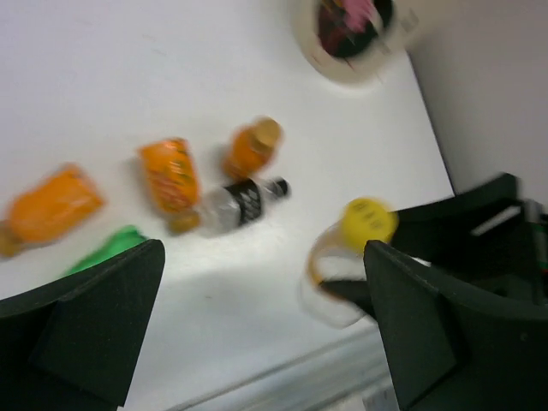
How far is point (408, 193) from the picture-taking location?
63.9 centimetres

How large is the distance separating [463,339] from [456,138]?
0.762m

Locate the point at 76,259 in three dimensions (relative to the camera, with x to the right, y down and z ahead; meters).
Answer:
(-0.242, 0.059, 0.401)

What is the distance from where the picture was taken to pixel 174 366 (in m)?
0.417

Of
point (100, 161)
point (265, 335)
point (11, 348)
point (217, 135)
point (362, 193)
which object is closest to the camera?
point (11, 348)

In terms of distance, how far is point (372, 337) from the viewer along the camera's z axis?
0.541 metres

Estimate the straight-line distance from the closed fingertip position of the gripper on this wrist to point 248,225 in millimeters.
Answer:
350

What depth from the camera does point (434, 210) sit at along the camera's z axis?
226 millimetres

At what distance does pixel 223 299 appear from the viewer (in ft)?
1.509

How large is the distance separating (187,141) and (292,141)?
0.571ft

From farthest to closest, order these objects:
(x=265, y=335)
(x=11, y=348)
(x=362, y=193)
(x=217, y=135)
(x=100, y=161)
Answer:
(x=362, y=193) → (x=217, y=135) → (x=265, y=335) → (x=100, y=161) → (x=11, y=348)

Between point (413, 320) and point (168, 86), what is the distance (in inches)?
19.57

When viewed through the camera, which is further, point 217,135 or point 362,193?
point 362,193

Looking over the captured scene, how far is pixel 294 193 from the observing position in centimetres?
54.1

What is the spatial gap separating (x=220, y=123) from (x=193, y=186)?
0.140m

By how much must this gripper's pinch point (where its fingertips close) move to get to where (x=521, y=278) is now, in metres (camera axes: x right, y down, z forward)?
(0.131, 0.019, 0.019)

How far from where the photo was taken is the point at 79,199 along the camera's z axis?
1.169ft

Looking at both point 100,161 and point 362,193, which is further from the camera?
point 362,193

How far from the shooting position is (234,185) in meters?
0.451

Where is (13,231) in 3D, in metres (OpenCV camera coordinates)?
(-0.273, 0.022, 0.342)

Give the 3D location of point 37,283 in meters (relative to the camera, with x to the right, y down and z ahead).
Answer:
(-0.274, 0.085, 0.379)

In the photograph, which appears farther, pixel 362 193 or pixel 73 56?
pixel 362 193

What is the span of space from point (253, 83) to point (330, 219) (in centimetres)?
26.1

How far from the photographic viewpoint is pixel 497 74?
0.625 m

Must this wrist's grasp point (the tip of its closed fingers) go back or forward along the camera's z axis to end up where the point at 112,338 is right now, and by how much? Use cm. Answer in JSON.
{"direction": "back", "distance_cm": 4.4}

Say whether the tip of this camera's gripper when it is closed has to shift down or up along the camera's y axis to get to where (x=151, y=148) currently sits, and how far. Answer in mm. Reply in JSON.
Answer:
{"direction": "up", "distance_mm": 90}

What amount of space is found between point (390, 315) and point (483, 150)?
0.696m
